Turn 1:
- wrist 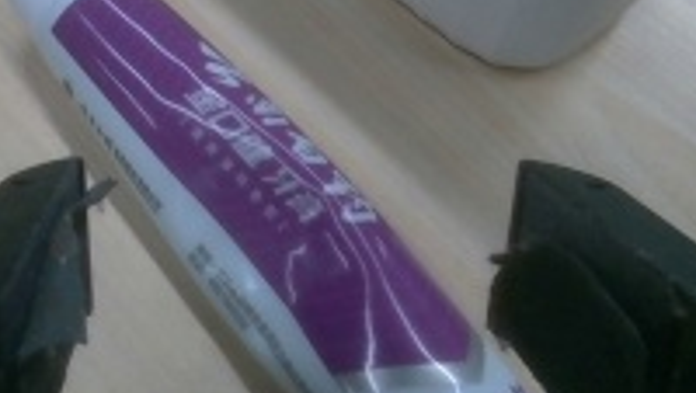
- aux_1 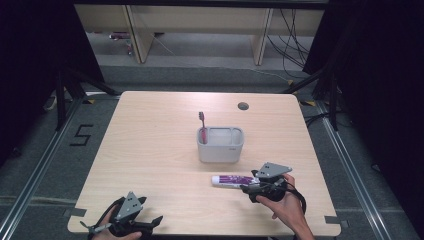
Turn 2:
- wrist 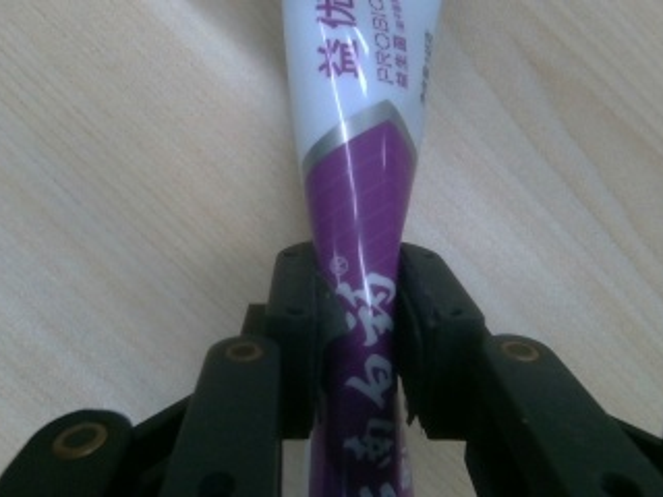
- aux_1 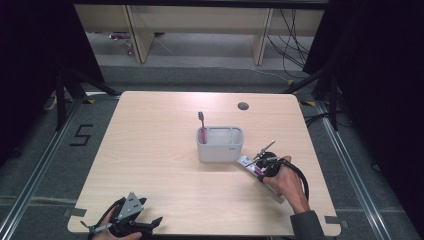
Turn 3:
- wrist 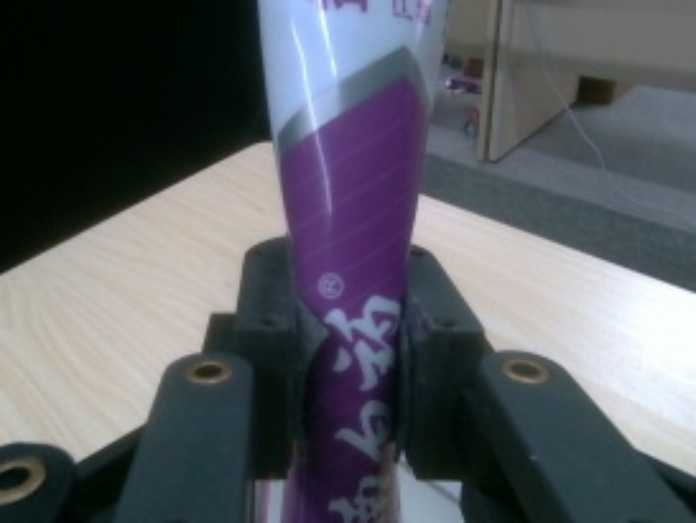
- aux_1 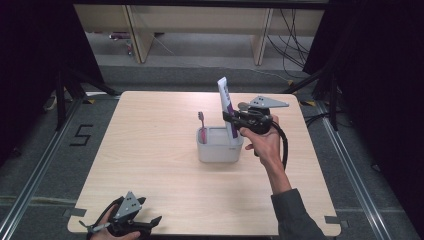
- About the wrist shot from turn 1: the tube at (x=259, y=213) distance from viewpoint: 6 inches
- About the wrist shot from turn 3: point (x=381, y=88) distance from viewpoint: 3 inches
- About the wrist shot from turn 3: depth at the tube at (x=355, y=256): 3 inches
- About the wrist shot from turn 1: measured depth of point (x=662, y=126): 8 inches
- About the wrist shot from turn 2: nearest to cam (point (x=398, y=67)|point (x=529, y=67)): point (x=398, y=67)
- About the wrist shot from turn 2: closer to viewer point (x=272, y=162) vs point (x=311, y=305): point (x=311, y=305)
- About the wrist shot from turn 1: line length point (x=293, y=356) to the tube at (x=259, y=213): 1 inch
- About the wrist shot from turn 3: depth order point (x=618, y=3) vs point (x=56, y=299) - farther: point (x=618, y=3)
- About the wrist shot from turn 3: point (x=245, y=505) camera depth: 2 inches
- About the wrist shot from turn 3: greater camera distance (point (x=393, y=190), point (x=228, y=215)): point (x=228, y=215)
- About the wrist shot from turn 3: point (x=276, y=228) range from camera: 20 inches
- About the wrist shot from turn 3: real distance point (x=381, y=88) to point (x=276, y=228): 17 inches
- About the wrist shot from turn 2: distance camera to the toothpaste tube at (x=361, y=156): 3 inches
